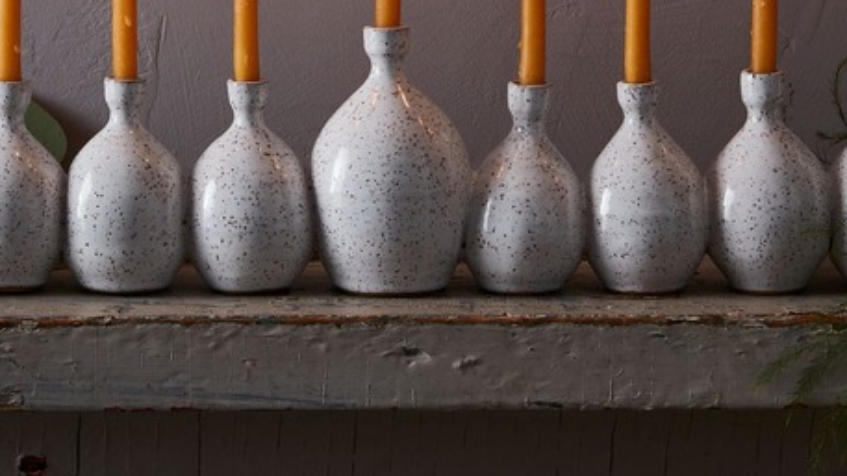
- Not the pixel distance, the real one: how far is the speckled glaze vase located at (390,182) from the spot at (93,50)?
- Approximately 249 millimeters
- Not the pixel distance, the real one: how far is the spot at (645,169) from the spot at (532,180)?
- Approximately 48 millimeters
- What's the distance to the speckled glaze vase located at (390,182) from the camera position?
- Approximately 1109 millimeters
